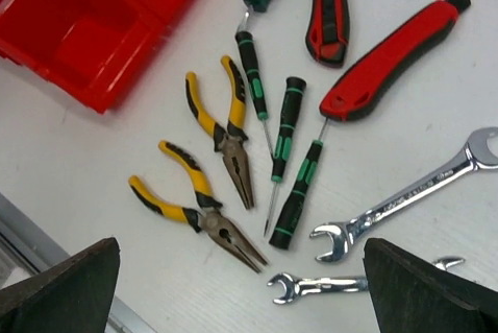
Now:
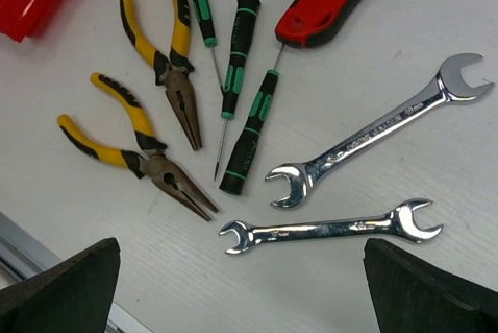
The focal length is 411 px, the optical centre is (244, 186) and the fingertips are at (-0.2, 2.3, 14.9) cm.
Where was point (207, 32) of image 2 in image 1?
[260, 108]
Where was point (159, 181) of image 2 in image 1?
[215, 235]
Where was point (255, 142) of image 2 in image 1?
[302, 203]
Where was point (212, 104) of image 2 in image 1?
[263, 169]
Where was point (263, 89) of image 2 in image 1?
[308, 156]
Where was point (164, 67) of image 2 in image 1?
[222, 136]
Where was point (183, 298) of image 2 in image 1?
out of view
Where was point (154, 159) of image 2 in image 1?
[211, 216]
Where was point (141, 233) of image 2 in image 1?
[197, 282]
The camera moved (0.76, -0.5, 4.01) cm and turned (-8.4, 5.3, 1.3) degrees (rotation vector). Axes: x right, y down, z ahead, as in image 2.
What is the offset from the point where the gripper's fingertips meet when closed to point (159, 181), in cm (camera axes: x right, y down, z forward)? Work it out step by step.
Match in image 1: (215, 235)
Lens distortion: small
Without the rotation = (215, 235) rotated by (8.4, -5.3, -1.3) degrees = (177, 176)
Disparity in x = 177 - 159 = 18 px
Pixels from centre = 177 - 244 = -67 px
Depth = (focal length · move right - pixels from centre · move ahead) / disparity = (411 · 0.76 - (-67) · 4.01) / 18 = (312.36 - (-268.67)) / 18 = 581.03 / 18 = 32.3 cm
Right of the camera = (x - centre x) · depth / focal length = (159 - 244) · 32.3 / 411 = -6.7 cm
Down from the camera = (y - centre y) · depth / focal length = (181 - 186) · 32.3 / 411 = -0.4 cm
From the fingertips = (right, down, depth) - fingertips = (-6.7, -0.4, 32.3) - (-0.2, 2.3, 14.9) = (-6.5, -2.7, 17.4) cm
If I closed now, would that point be between the fingertips? no
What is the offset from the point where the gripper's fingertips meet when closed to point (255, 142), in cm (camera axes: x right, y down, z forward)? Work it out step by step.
Match in image 1: (302, 203)
Lens distortion: small
Without the rotation = (302, 203) rotated by (8.4, -5.3, -1.3) degrees = (263, 142)
Disparity in x = 263 - 255 = 8 px, too small to triangulate
Estimated depth ≈ 30.0 cm
Right of the camera = (x - centre x) · depth / focal length = (255 - 244) · 30.0 / 411 = 0.8 cm
Down from the camera = (y - centre y) · depth / focal length = (142 - 186) · 30.0 / 411 = -3.2 cm
From the fingertips = (right, down, depth) - fingertips = (0.8, -3.2, 30.0) - (-0.2, 2.3, 14.9) = (1.0, -5.5, 15.1) cm
If I closed now, would that point be between the fingertips? no
